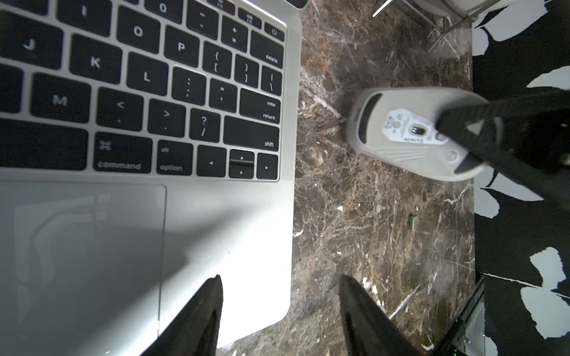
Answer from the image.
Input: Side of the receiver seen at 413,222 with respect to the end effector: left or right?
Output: right
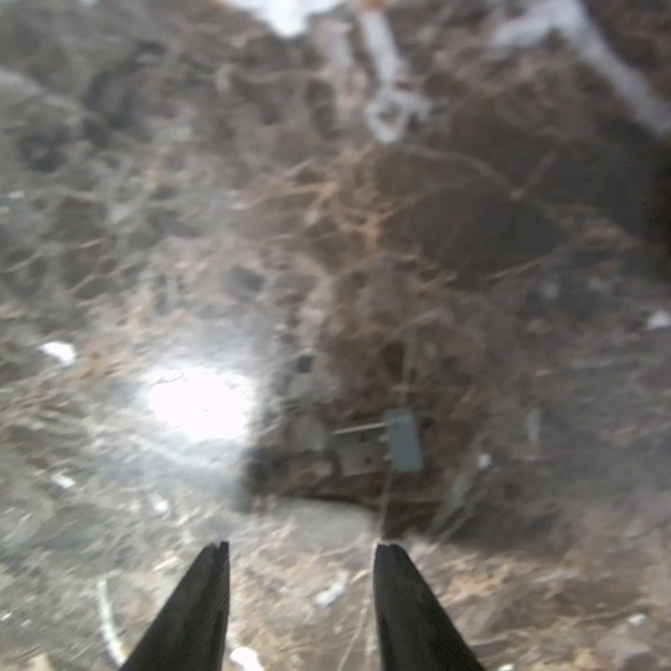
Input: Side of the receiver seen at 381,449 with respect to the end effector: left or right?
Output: right
